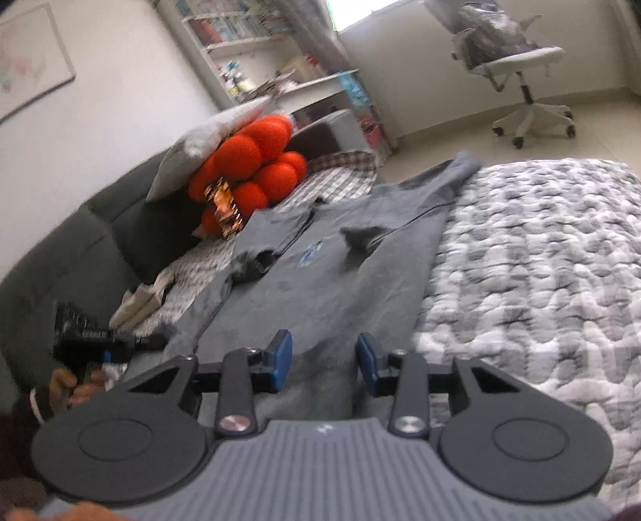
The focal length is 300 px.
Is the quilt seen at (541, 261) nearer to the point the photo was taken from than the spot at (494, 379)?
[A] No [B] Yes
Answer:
A
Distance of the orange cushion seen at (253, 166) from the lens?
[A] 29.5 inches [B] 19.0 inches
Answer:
A
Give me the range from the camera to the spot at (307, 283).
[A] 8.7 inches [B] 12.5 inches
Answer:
B
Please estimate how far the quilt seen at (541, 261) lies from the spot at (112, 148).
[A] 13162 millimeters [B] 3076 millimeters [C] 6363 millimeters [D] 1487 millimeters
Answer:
D
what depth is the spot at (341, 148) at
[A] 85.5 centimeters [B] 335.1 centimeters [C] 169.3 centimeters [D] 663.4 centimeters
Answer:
A
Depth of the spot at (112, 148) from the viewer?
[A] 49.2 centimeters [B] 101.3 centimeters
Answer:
B
